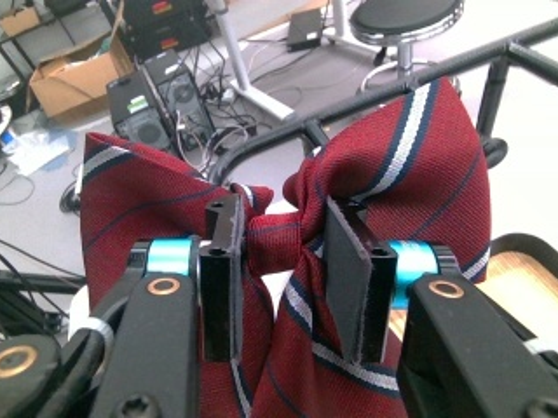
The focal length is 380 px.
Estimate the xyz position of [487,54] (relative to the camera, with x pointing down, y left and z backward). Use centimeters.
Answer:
(-6.5, -8.7, -16.7)

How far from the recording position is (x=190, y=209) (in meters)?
0.101

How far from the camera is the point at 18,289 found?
3.152 ft

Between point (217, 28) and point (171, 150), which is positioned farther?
point (217, 28)

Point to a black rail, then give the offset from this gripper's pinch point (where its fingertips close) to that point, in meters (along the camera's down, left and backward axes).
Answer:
(370,100), offset (-0.054, -0.039, -0.050)

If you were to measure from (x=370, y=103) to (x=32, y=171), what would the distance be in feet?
7.351

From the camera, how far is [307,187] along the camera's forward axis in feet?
0.330

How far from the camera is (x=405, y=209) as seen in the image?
0.094m

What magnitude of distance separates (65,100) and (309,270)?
2.415 metres

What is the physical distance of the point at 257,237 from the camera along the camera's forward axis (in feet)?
0.324

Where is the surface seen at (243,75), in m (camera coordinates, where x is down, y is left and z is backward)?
(-0.616, 0.169, -1.738)

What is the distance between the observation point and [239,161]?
0.516 ft

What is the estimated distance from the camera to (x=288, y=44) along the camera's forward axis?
2093mm

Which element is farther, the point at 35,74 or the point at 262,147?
the point at 35,74

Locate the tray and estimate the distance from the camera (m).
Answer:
(551, 253), 0.274 m

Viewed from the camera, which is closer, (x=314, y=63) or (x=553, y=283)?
(x=553, y=283)

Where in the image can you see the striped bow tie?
[400, 164]

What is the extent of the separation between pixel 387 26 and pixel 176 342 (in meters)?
1.234

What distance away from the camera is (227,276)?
0.075m

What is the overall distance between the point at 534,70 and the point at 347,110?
7.2cm
